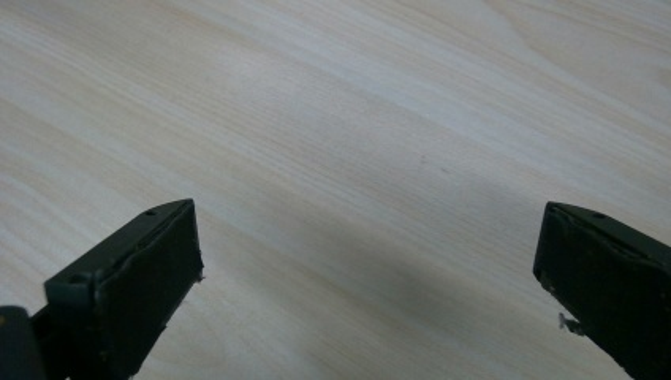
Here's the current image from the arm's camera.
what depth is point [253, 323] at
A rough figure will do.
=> approximately 0.14 m
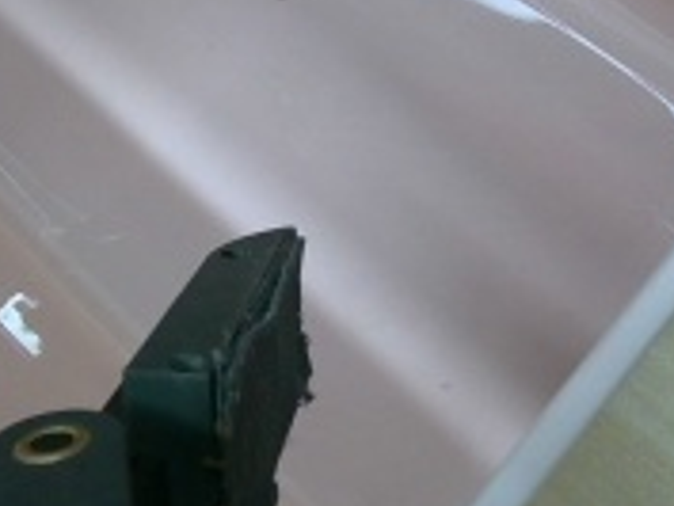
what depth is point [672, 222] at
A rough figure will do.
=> approximately 0.18 m
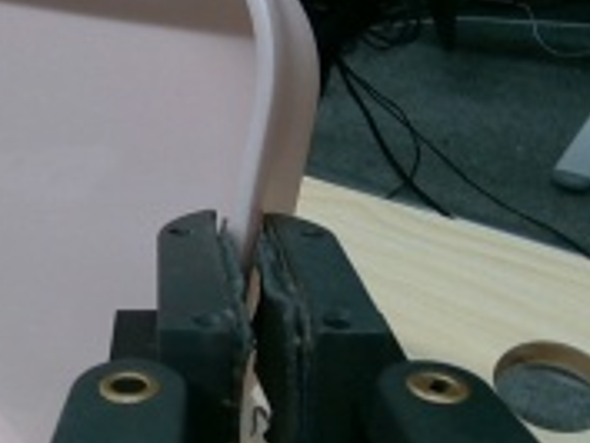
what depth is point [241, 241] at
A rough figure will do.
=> approximately 0.11 m
